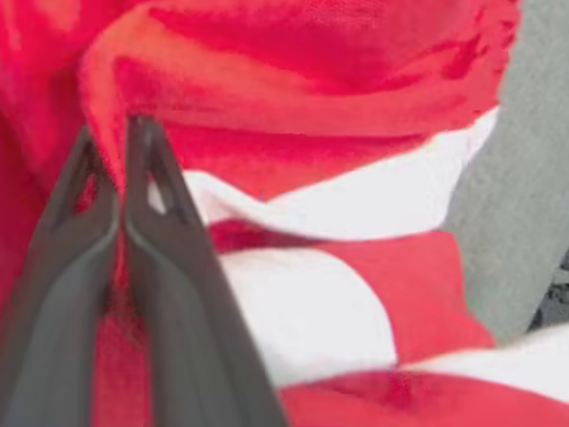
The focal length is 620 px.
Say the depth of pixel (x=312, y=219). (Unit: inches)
About 5.0 in.
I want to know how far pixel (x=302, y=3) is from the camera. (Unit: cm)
It's about 12.0 cm away.
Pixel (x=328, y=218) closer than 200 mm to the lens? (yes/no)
Yes
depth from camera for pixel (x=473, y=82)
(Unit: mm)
Its depth is about 151 mm.
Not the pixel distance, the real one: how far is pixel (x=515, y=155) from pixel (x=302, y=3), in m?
Straight line: 0.160 m.
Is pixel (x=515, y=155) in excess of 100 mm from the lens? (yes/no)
Yes
